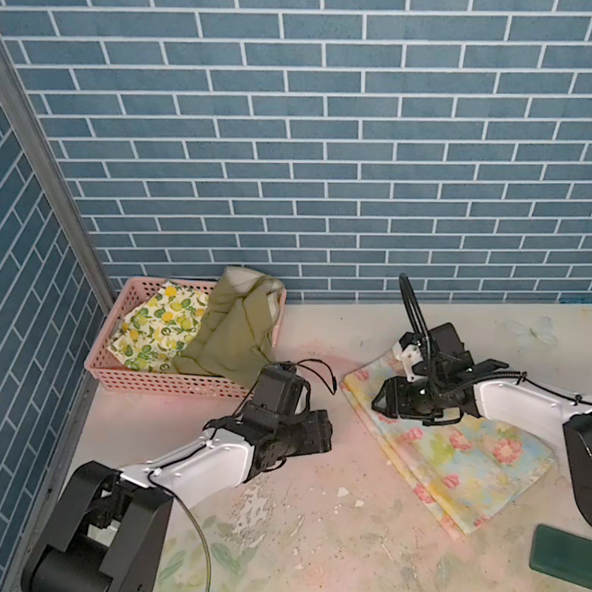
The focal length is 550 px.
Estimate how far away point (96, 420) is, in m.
1.052
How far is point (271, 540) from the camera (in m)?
0.899
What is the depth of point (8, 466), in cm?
90.4
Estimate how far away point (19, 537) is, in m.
0.942
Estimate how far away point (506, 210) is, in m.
1.095
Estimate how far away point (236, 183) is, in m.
1.047
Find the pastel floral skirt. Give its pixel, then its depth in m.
(470, 467), 0.966 m
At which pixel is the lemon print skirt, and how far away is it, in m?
(144, 328), 1.143 m
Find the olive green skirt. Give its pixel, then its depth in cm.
(235, 336), 107.5 cm
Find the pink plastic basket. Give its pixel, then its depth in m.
(193, 336), 1.149 m
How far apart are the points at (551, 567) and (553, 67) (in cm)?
79.4
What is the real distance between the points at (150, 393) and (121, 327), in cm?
16.8
